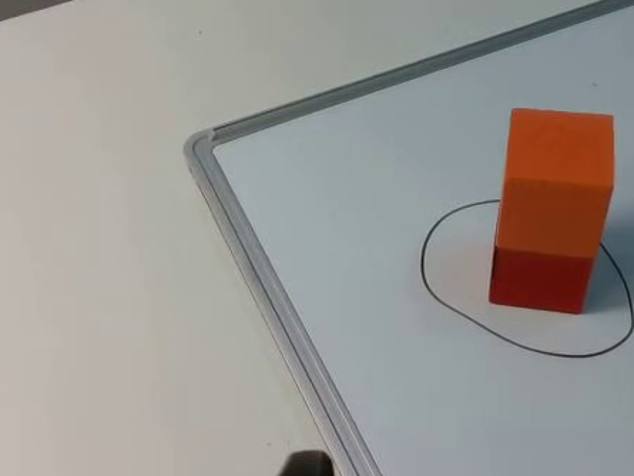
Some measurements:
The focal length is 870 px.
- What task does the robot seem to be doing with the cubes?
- Stacking cubes inside a drawn loop
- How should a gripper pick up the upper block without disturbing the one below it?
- Grip its sides and lift straight up
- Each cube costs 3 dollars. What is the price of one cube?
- 3 dollars
- Tell me: the spot at pixel column 235, row 106 or the spot at pixel column 601, row 411, which is nearer the camera? Use a full sentence.
- In the comparison between the spot at pixel column 235, row 106 and the spot at pixel column 601, row 411, the closer to the camera is the spot at pixel column 601, row 411.
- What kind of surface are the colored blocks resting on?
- They are resting on a whiteboard with a grey frame.
